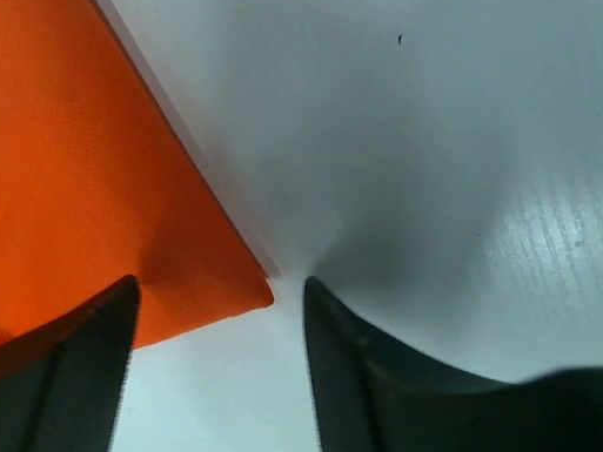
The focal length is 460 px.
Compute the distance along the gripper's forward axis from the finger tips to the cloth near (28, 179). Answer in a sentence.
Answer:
Ignoring sideways offset, the cloth near (28, 179) is ahead of the fingertips along the gripper's pointing direction by 4.5 centimetres.
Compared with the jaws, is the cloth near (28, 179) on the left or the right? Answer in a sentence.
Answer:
Measured against the claw, the cloth near (28, 179) lies left.
